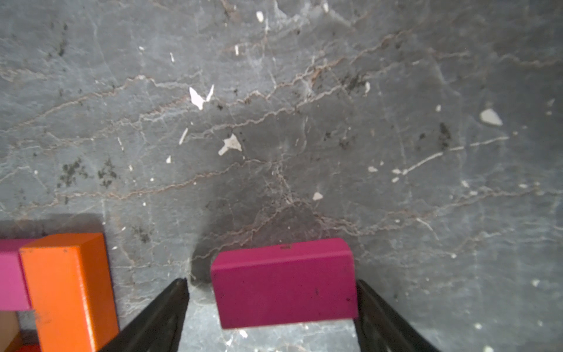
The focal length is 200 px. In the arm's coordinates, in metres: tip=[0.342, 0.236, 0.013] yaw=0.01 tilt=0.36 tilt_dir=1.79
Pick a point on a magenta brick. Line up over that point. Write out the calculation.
Magenta brick: at (283, 292)
Spot straight below the gripper: (272, 288)
Error right in the picture ≈ 0.005 m
Error up in the picture ≈ 0.009 m (measured in the arm's xy plane; from this camera angle, the point appears below the landing spot)
Picture right, in the arm's axes = (cos(yaw), sin(yaw)) = (cos(0.01), sin(0.01)) = (1.000, 0.010)
Picture up, in the arm's axes = (-sin(yaw), cos(yaw)) = (-0.010, 1.000)
Move = error right * picture right + error up * picture up = 0.005 * (1.000, 0.010) + 0.009 * (-0.010, 1.000) = (0.005, 0.009) m
Goal = tip + move = (0.342, 0.236) + (0.005, 0.009) = (0.347, 0.245) m
Distance to move = sqrt(0.005^2 + 0.009^2) = 0.010 m
Lined up before moving (within 0.02 m)? 0.010 < 0.02, so yes
